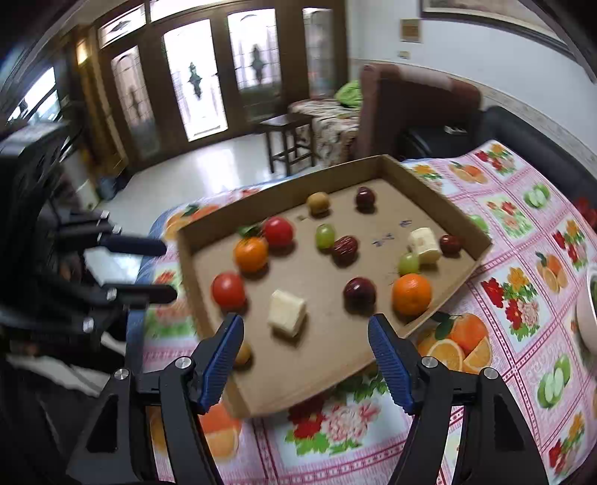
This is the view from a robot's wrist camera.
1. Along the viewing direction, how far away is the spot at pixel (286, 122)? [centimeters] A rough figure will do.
152 centimeters.
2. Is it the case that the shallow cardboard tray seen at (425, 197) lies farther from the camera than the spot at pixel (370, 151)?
no
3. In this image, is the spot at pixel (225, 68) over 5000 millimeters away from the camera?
no
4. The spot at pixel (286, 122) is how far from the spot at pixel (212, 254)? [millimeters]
I'd say 1621 millimeters.
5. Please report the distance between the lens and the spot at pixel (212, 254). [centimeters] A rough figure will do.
Close to 25 centimeters.
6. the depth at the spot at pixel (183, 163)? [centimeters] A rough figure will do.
The camera is 236 centimeters from the spot at pixel (183, 163).
